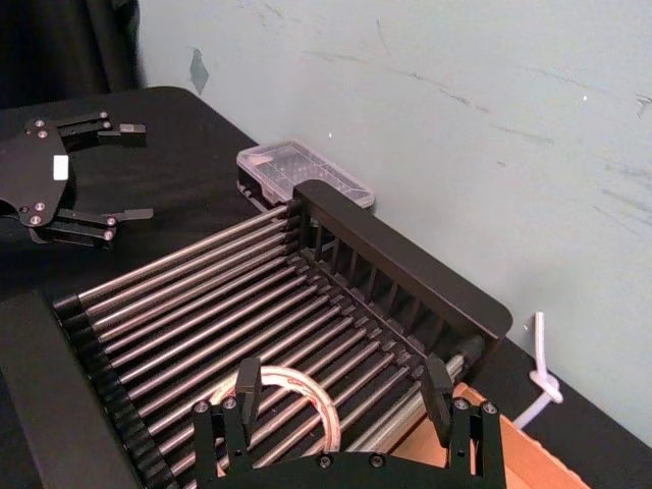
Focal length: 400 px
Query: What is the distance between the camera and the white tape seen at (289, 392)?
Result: roughly 11.7 inches
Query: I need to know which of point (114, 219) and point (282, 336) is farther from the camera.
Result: point (282, 336)
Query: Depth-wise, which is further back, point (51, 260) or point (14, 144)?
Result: point (51, 260)
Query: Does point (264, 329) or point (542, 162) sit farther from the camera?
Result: point (264, 329)
